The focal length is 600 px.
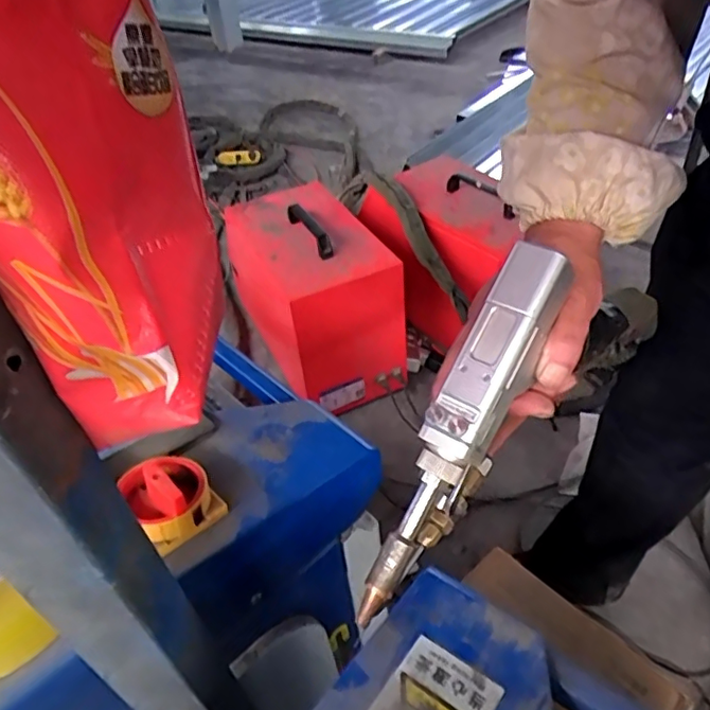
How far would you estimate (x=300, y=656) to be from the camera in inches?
20.05

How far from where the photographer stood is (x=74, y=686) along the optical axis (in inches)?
14.36

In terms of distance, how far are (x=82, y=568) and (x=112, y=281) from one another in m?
0.124

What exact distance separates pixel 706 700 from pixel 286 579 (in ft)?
2.627

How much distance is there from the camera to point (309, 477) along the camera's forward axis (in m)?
0.462

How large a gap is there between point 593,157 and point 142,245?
0.307 metres

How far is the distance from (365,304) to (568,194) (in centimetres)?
87.5

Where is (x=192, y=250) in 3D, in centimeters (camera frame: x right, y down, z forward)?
(-6.5, -4.1, 23.8)

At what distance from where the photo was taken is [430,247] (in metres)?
1.287

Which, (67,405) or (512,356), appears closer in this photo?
(67,405)

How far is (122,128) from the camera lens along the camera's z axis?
0.632 feet

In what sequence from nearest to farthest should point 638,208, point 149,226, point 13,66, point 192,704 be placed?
point 13,66 → point 149,226 → point 192,704 → point 638,208

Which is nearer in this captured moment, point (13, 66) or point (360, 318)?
point (13, 66)

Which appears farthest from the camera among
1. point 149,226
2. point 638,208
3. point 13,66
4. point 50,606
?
point 638,208

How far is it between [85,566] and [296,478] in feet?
0.752

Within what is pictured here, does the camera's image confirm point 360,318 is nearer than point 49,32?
No

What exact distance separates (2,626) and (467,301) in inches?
40.09

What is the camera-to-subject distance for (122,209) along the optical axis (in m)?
0.197

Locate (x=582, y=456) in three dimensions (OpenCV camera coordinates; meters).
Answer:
(0.467, 0.208, 1.229)

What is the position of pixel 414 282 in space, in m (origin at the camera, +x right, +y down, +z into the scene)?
(0.152, -0.184, 1.515)

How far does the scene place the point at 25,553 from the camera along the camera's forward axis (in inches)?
9.07

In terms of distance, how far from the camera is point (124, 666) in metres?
0.301

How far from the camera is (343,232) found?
131.3 cm
